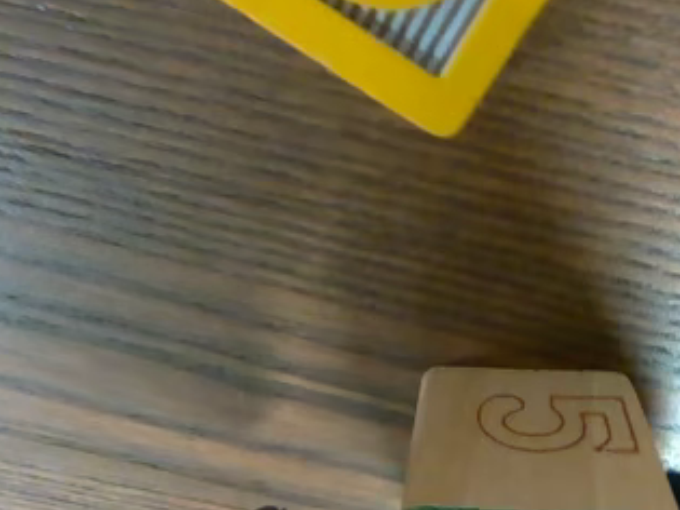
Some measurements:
Q: For the log: distance between pixel <5, 336> and pixel <396, 448> in cm?
A: 6.2
Q: How distant is pixel <486, 368> from pixel <553, 487> in cm?
A: 2.8
Q: Depth comparison between pixel <553, 487> and pixel <486, 368>: which is farther?
A: pixel <486, 368>
Q: What distance is pixel <264, 48> from the camera at in cm?
A: 9.1
Q: What's the depth of pixel <409, 215> in this frame in cm?
A: 9.4
